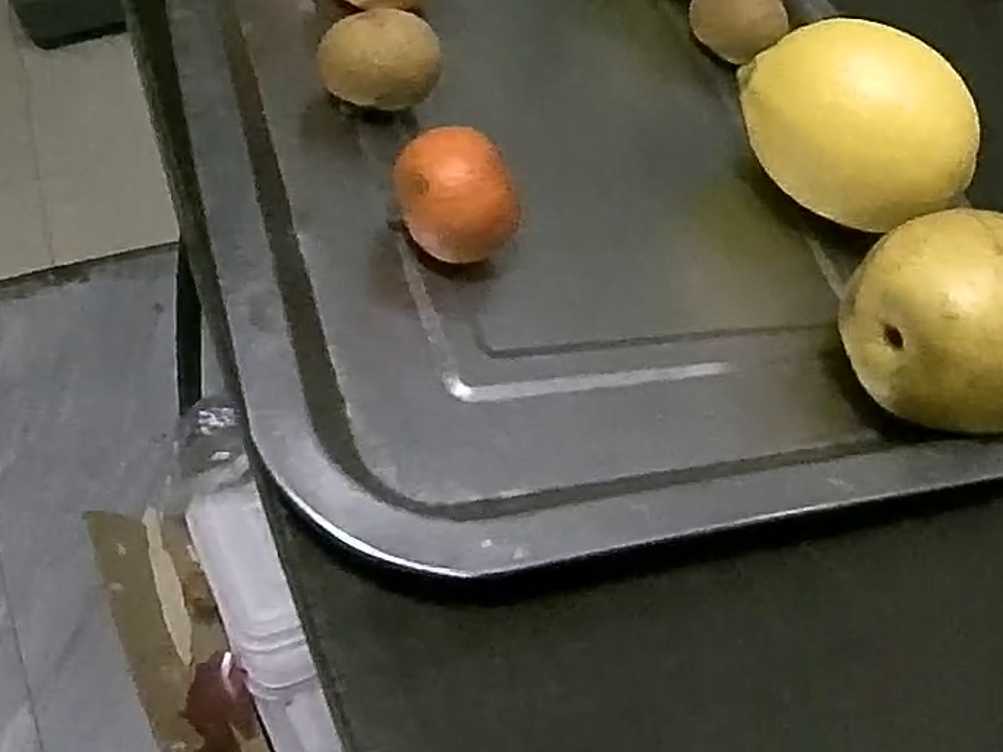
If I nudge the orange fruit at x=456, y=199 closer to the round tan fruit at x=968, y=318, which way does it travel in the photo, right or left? right
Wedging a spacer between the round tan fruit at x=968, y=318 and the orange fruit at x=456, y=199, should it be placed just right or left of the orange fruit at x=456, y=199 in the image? right
